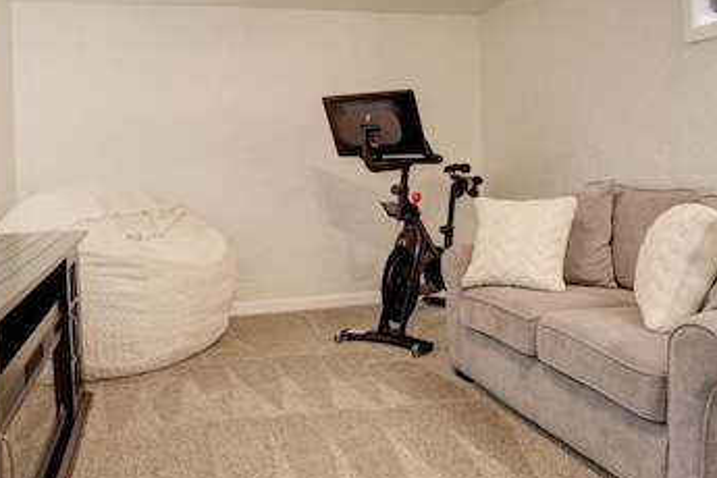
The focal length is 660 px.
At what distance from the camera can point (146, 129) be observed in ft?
14.5

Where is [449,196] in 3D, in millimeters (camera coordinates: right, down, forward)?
(662, -323, 4801)

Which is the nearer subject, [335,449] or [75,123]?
[335,449]

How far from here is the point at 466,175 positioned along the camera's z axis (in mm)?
4773

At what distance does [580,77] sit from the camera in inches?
155

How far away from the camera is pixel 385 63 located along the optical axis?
4.87 meters

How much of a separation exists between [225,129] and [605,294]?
2.79 metres

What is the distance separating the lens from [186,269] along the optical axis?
3556 mm

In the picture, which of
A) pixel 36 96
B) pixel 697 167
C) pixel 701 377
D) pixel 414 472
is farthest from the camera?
pixel 36 96

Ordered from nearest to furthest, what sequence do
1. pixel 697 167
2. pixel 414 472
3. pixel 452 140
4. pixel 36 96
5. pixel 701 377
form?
1. pixel 701 377
2. pixel 414 472
3. pixel 697 167
4. pixel 36 96
5. pixel 452 140

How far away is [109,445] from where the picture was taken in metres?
2.67

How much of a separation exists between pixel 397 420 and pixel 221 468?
0.77 m

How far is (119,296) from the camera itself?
11.0ft

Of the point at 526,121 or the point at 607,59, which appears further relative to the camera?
the point at 526,121

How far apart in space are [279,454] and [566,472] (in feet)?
3.41

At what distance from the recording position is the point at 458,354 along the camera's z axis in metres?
3.32

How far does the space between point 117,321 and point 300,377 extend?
97cm

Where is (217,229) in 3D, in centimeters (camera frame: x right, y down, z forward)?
(-98, -8, 453)

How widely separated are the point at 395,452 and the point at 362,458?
0.13 meters

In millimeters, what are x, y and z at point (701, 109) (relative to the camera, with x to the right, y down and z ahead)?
(1619, -622, 3107)

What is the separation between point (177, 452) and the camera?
2624 millimetres

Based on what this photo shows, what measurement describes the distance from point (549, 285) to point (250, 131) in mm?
2504

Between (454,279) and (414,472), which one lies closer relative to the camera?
(414,472)
